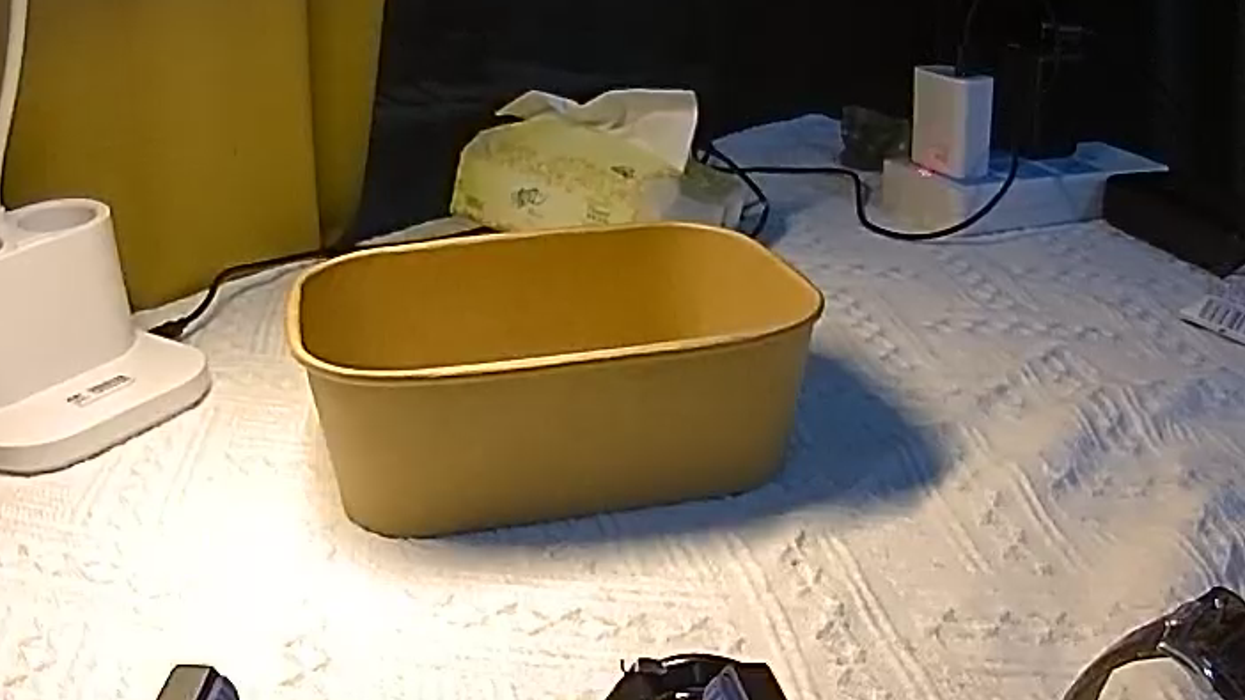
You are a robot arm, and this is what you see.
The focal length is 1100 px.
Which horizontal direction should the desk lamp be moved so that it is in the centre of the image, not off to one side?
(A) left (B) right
B
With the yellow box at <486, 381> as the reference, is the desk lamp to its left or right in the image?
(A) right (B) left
B
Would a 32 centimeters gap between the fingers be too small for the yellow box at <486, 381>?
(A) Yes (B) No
B
